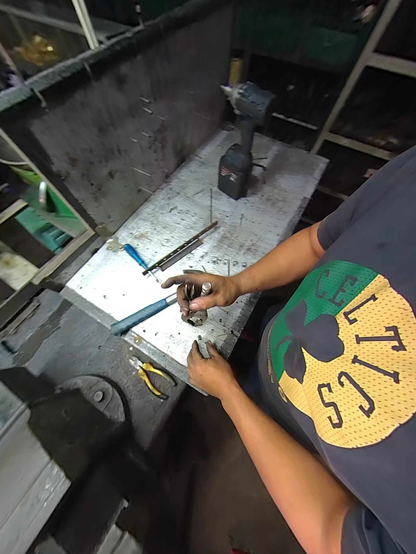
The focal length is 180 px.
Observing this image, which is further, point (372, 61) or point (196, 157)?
point (372, 61)

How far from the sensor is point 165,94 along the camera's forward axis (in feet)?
1.77

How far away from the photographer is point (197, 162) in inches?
33.25

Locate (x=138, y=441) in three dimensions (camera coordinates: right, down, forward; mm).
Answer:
(-184, 438, 478)

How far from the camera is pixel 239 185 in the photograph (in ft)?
2.34

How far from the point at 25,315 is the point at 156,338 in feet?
1.48

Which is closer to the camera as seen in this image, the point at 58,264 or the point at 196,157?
the point at 58,264

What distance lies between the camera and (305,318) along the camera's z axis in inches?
11.23

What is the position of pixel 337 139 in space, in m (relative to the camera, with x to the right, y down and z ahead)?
(0.923, -0.977, 1.276)

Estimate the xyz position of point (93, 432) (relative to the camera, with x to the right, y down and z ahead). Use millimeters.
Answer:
(-244, 330, 381)

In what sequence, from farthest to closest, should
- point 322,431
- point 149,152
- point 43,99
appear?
point 149,152, point 43,99, point 322,431

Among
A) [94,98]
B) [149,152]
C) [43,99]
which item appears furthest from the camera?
[149,152]

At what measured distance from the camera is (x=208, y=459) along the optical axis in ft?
3.53

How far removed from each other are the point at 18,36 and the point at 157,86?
636mm

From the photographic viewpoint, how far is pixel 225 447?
112.5 centimetres

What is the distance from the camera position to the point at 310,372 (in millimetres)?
245

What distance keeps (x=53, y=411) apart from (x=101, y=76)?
28.72 inches

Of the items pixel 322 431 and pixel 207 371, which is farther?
pixel 207 371

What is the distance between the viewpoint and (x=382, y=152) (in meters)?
1.16

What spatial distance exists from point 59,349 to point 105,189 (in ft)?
1.71

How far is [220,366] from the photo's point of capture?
1.457 feet

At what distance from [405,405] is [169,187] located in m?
0.87

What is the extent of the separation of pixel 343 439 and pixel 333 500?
0.18 metres
